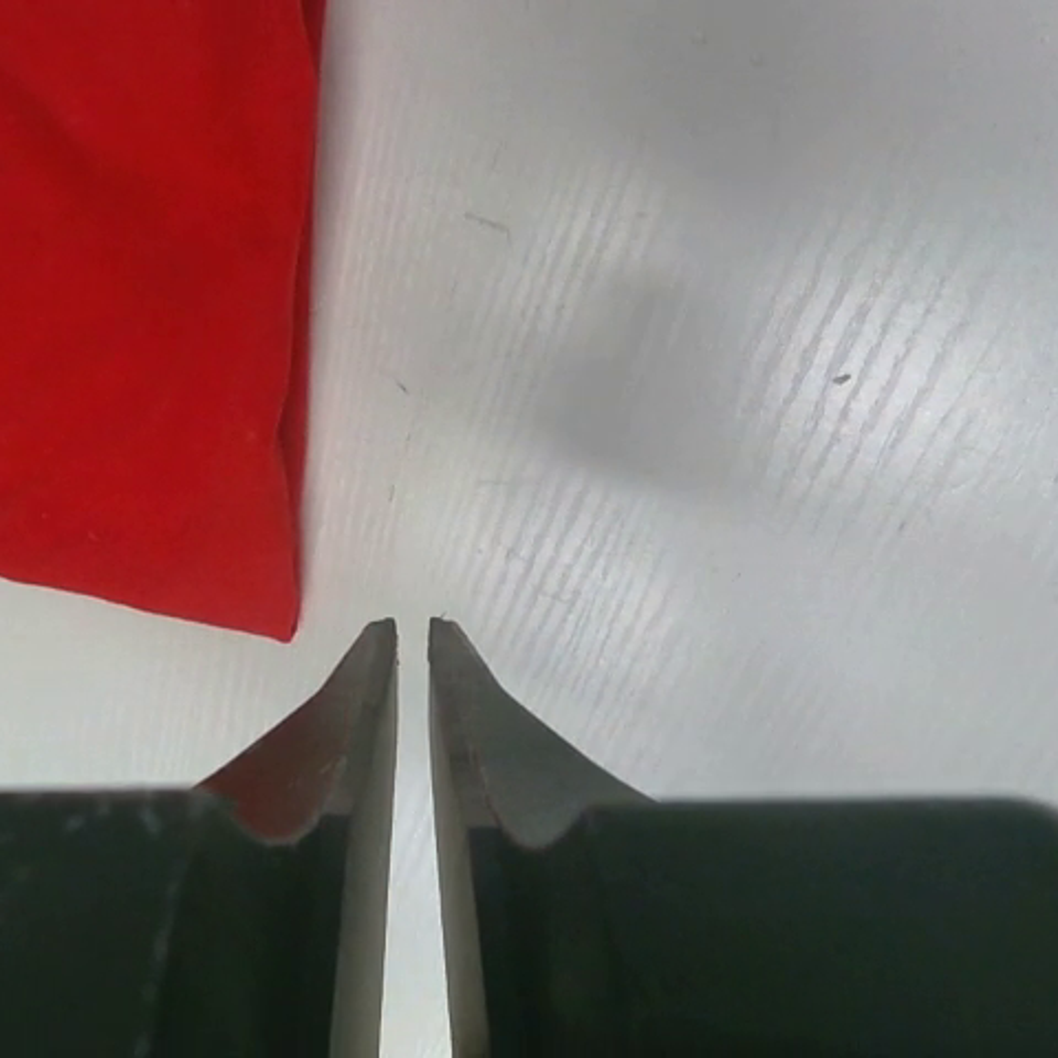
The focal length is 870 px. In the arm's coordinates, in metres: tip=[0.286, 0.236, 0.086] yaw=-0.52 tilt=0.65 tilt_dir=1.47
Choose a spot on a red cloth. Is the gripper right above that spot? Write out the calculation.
Red cloth: pixel (9, 221)
Spot straight below the gripper: (502, 515)
Offset right in the picture ≈ -0.116 m
Offset up in the picture ≈ 0.070 m
Picture right, in the arm's axes = (cos(yaw), sin(yaw)) = (cos(-0.52), sin(-0.52)) = (0.868, -0.497)
Picture up, in the arm's axes = (-sin(yaw), cos(yaw)) = (0.497, 0.868)
Move = offset right × picture right + offset up × picture up = -0.116 × (0.868, -0.497) + 0.070 × (0.497, 0.868) = (-0.066, 0.118) m
Goal = tip + move = (0.286, 0.236) + (-0.066, 0.118) = (0.220, 0.354) m
Length of the move = √((-0.066)² + 0.118²) = 0.135 m
Lined up (within 0.02 m)? 0.135 ≥ 0.02, so no
